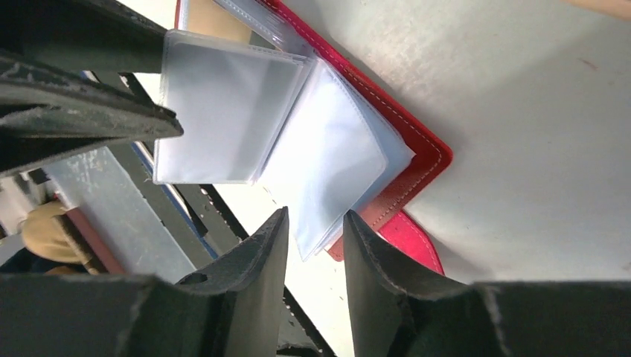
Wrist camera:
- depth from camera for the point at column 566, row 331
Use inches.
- approx. 1.2 inches
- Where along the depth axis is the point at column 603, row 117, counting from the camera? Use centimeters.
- approx. 9.5 centimeters
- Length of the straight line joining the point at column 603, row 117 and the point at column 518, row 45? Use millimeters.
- approx. 33 millimeters
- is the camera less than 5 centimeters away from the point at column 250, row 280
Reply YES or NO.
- NO
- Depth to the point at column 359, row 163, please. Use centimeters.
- approx. 13.8 centimeters
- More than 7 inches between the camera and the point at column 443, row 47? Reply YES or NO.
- NO
